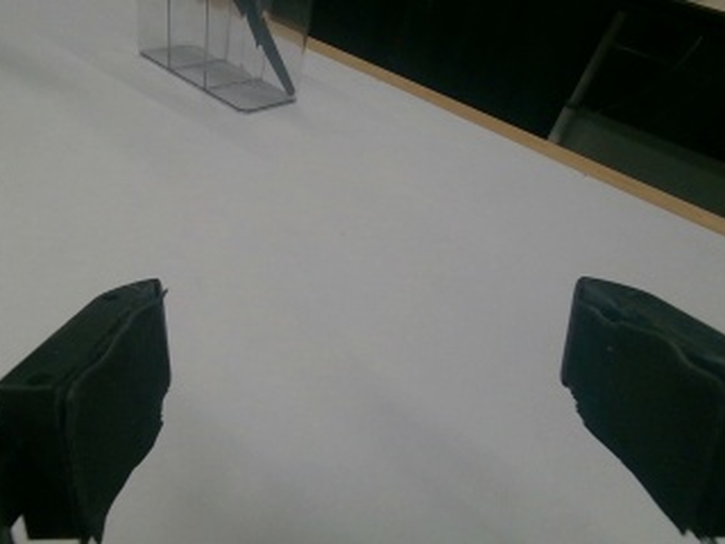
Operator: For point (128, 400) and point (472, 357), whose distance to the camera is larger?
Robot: Of point (128, 400) and point (472, 357), the one sitting further away is point (472, 357).
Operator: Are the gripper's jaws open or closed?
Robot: Open, spread wide apart
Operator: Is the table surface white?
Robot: Yes, the table surface is white.
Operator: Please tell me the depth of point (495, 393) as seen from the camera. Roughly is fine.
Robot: The depth of point (495, 393) is 20 cm.
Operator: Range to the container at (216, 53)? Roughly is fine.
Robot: The z-distance from the camera to the container at (216, 53) is 33 cm.
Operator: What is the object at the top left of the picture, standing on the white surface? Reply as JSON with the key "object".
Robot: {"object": "clear plastic container with dividers"}
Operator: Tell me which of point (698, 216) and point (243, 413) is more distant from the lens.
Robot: Comparing point (243, 413) and point (698, 216), the more distant object is point (698, 216).
